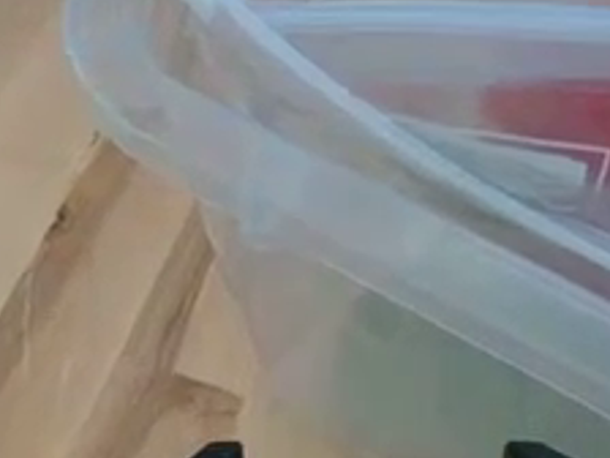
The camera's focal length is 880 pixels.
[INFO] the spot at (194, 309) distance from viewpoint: 302 millimeters
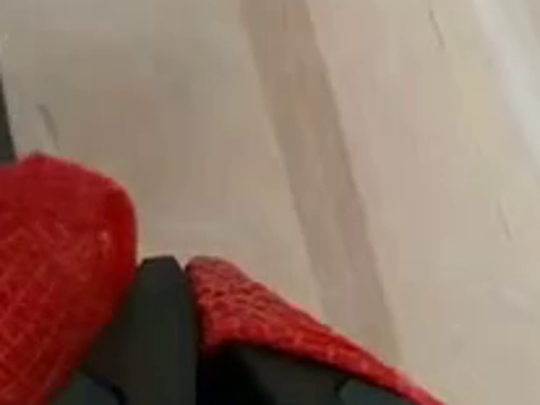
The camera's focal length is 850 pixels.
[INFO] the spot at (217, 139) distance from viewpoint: 144 millimeters
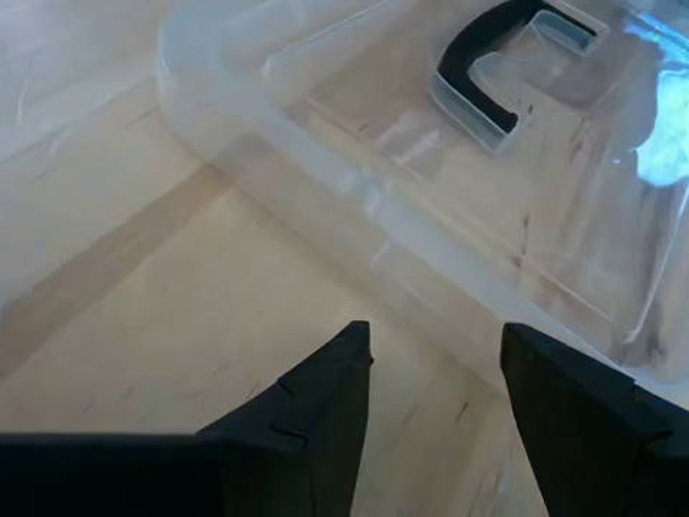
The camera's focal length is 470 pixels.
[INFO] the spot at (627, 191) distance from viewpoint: 188 millimeters
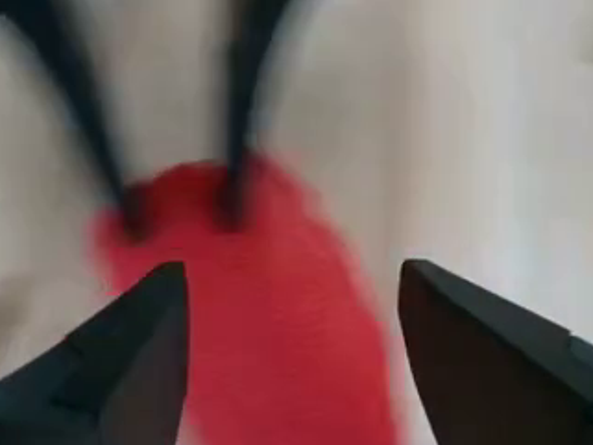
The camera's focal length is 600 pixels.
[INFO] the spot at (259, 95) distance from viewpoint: 155 millimeters
